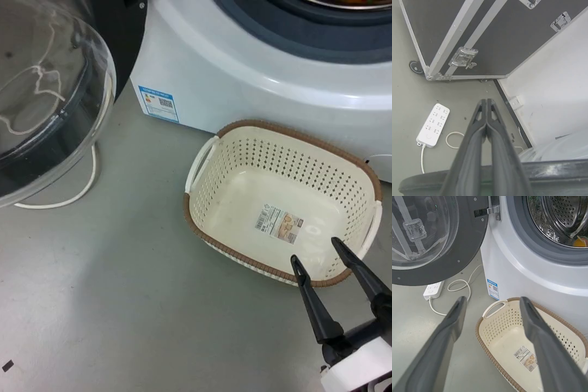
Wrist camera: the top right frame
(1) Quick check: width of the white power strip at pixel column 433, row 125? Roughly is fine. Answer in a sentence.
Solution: To fit around the white power strip at pixel column 433, row 125, the fingers should spread 10 cm.
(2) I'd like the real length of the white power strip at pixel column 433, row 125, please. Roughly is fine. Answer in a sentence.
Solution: Lengthwise, the white power strip at pixel column 433, row 125 comes in at around 25 cm.
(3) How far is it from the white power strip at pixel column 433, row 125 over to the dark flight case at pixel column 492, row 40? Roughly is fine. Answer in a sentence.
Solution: The actual distance between the white power strip at pixel column 433, row 125 and the dark flight case at pixel column 492, row 40 is close to 58 cm.
